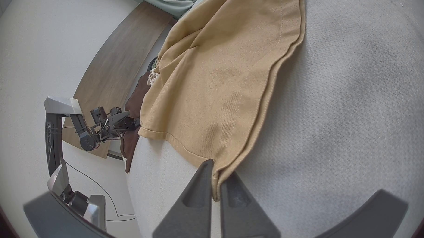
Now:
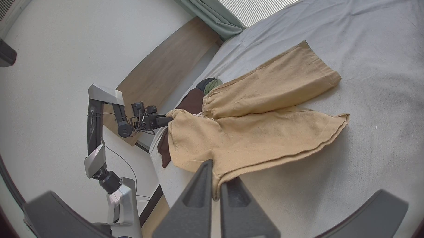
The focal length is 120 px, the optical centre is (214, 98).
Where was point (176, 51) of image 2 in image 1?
[125, 42]
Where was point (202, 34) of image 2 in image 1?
[153, 18]
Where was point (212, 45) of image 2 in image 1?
[166, 27]
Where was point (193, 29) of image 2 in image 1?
[141, 15]
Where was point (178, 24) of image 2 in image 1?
[124, 13]
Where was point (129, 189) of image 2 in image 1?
[97, 207]
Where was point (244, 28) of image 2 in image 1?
[196, 1]
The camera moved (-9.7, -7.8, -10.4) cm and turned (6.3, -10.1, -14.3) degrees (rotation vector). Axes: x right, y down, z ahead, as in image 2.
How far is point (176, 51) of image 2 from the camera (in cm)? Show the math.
Same point in image 1: (125, 42)
Lens distortion: too large to triangulate
Depth ~ 110.8 cm
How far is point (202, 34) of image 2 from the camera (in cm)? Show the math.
Same point in image 1: (153, 18)
Lens distortion: too large to triangulate
Depth ~ 128.6 cm
